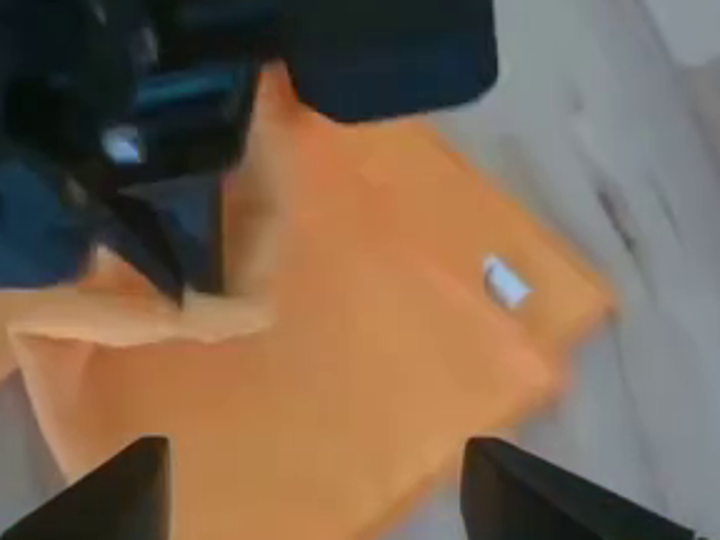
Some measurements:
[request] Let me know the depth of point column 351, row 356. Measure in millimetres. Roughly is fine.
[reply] About 314 mm.
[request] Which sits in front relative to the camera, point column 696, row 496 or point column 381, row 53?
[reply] Point column 381, row 53.
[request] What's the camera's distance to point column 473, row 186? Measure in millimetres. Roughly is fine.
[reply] About 346 mm.
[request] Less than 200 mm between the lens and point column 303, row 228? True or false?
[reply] False.
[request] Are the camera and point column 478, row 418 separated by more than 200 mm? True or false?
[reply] True.
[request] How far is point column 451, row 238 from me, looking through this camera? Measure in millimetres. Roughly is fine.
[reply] About 334 mm.
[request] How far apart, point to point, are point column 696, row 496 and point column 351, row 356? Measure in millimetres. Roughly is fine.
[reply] About 136 mm.
